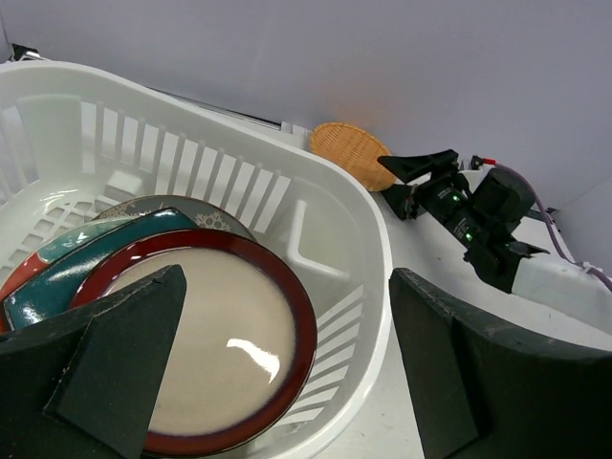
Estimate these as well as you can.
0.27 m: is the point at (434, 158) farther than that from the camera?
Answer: yes
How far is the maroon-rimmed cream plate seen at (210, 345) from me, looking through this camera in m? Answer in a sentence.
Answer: I'd estimate 0.307 m.
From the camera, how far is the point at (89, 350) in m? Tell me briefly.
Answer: Around 0.084 m.
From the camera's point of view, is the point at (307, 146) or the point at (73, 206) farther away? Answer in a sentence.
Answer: The point at (307, 146) is further away.
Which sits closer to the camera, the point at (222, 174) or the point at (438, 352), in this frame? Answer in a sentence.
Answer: The point at (438, 352) is the nearer one.
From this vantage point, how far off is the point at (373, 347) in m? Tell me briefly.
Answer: Looks like 0.301 m.
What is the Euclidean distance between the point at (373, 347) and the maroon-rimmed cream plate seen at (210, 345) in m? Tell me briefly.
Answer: About 0.132 m, straight-line.
